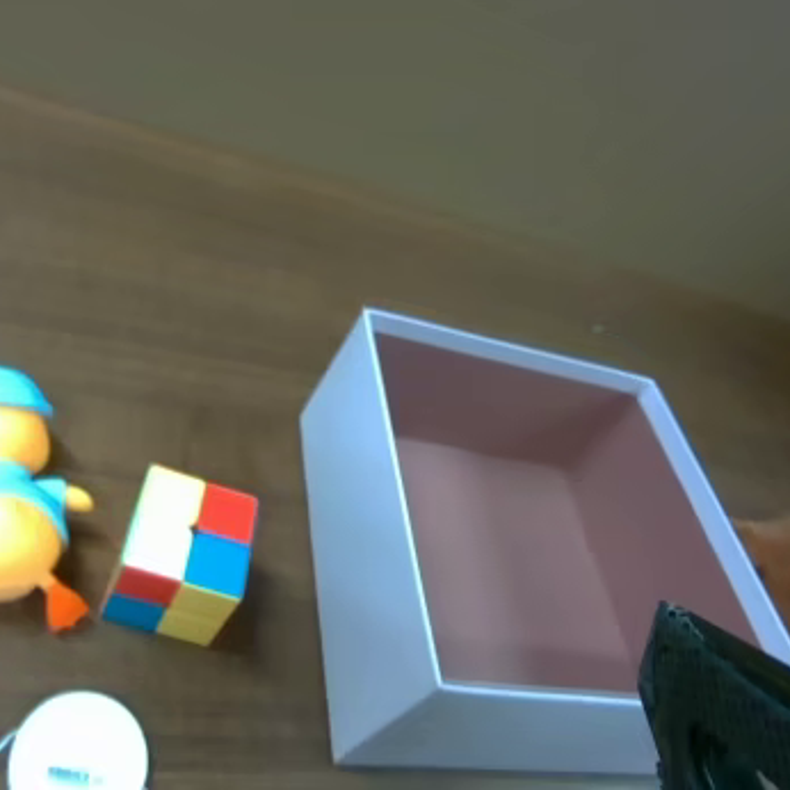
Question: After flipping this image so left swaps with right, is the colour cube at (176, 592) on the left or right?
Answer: right

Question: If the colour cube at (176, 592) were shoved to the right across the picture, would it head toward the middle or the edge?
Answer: the middle

